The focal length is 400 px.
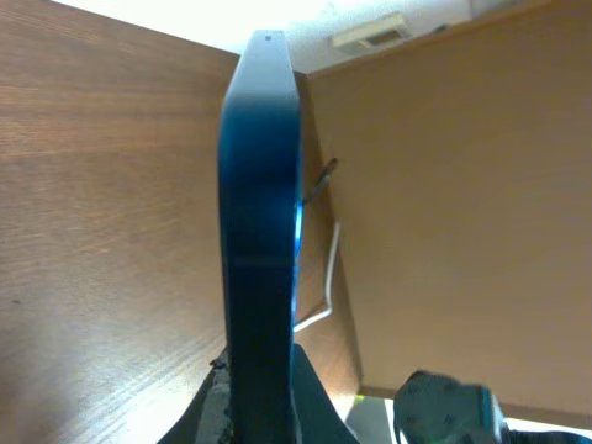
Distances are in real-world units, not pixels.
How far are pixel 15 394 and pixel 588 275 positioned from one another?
926 mm

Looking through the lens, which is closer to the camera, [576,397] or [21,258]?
[21,258]

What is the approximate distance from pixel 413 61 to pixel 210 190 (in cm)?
56.3

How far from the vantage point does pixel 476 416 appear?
28.0 cm

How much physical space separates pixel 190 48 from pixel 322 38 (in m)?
0.263

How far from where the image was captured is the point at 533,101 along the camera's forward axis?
0.784m

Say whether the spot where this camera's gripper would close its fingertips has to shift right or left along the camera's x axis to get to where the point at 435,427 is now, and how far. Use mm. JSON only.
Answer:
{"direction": "right", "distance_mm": 104}

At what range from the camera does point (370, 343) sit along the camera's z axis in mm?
1032

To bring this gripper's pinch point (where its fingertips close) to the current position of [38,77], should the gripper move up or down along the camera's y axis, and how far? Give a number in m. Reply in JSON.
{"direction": "up", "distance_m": 0.169}

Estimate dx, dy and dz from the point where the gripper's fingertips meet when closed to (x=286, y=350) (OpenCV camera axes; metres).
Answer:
(0.004, -0.014, -0.035)

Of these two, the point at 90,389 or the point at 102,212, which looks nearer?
the point at 90,389

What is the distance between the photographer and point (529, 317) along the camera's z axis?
850 mm

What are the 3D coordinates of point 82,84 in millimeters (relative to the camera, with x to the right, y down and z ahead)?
(-221, -142, 400)

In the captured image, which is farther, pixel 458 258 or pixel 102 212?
pixel 458 258

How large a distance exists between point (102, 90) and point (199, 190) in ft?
0.583

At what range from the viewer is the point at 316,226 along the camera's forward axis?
35.69 inches

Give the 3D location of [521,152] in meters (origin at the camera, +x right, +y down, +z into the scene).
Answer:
(0.443, -0.138, 0.809)

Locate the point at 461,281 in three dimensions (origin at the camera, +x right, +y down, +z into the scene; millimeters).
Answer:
(365, 132, 901)

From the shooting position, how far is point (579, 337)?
2.678ft

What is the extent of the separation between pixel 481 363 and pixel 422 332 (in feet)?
0.454

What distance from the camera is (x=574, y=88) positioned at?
752mm

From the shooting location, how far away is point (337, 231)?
1007 mm

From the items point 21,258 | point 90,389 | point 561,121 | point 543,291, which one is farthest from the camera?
point 543,291

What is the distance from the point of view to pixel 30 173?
339mm

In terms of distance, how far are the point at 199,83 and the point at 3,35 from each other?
0.276m

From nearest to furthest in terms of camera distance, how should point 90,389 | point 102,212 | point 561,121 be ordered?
1. point 90,389
2. point 102,212
3. point 561,121

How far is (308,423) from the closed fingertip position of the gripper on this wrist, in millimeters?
38
